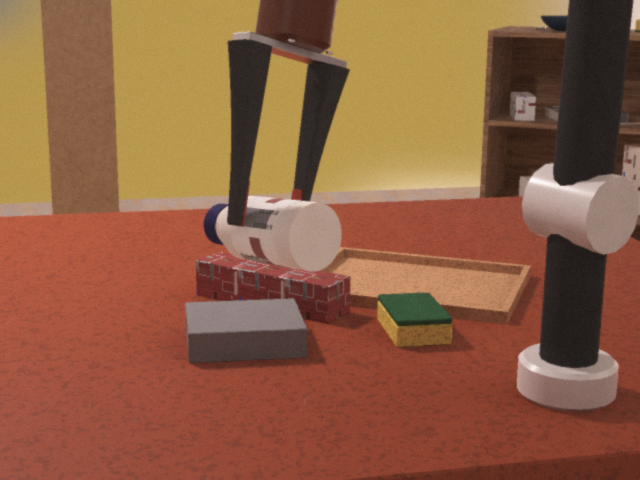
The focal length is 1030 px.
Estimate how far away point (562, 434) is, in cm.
85.3
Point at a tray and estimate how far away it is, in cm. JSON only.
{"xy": [435, 275], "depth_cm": 128.8}
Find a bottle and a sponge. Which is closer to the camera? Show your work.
Bottle: pixel (279, 232), depth: about 66.3 cm
Sponge: pixel (414, 319), depth: about 104.2 cm
Comparison: 66.3 < 104.2
Answer: bottle
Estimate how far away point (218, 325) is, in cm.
101.4
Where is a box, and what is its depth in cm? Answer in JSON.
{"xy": [274, 283], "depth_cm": 114.1}
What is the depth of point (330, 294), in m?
1.109
